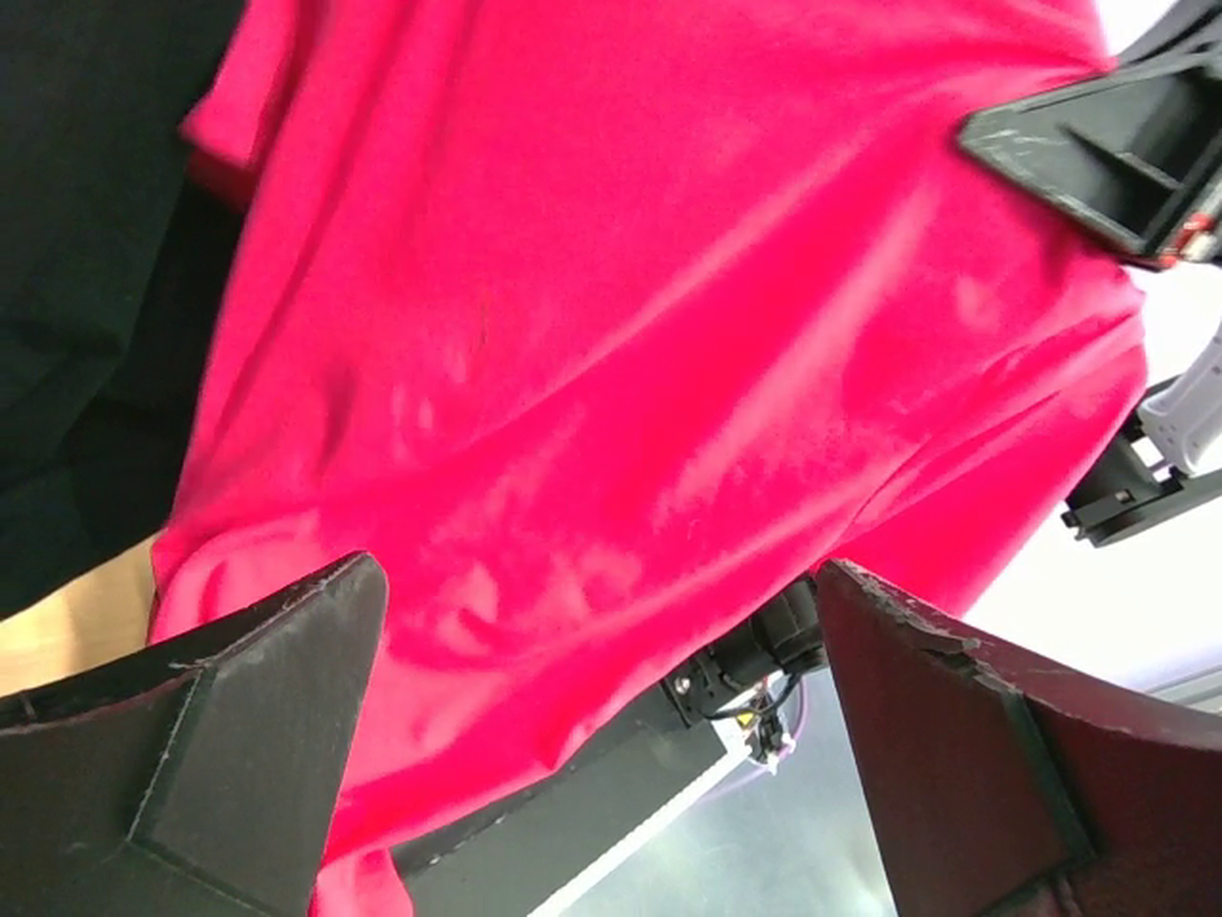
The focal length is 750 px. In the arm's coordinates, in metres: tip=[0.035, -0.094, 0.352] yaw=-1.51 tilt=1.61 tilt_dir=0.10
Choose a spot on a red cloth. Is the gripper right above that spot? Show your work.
Red cloth: at (634, 310)
Spot straight below the gripper: (136, 894)
Error right in the picture ~ 0.039 m
Error up in the picture ~ 0.158 m
Picture right, in the arm's axes = (cos(yaw), sin(yaw)) = (cos(-1.51), sin(-1.51)) = (0.061, -0.998)
Picture up, in the arm's axes = (-sin(yaw), cos(yaw)) = (0.998, 0.061)
Move = error right * picture right + error up * picture up = 0.039 * (0.061, -0.998) + 0.158 * (0.998, 0.061) = (0.160, -0.029) m
Target = tip + move = (0.035, -0.094) + (0.160, -0.029) = (0.195, -0.123) m
Length of the move = sqrt(0.160**2 + (-0.029)**2) = 0.163 m
Lined up (within 0.02 m)? 0.163 >= 0.02, so no
